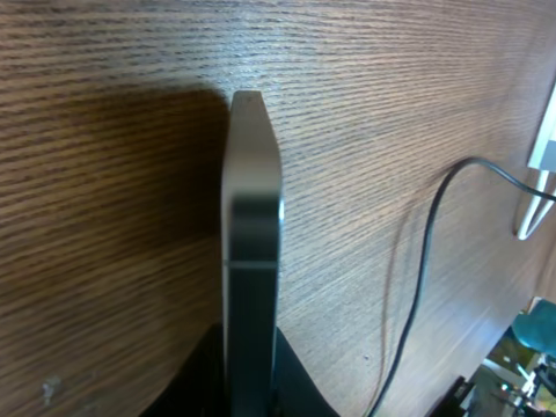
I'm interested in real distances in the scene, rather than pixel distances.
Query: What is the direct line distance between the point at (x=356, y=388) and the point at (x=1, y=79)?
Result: ~0.264 metres
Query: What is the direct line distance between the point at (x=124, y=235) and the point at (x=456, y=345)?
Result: ~0.449 metres
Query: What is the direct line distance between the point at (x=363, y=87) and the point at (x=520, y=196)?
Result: ~0.338 metres
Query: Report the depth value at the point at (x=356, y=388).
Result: ~0.259 metres
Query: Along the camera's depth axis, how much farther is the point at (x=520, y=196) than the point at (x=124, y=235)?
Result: ~0.310 metres
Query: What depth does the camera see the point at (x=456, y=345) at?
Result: ~0.442 metres
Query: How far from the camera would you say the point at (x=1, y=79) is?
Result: ~0.069 metres
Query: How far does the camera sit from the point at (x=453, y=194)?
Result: ~0.264 metres
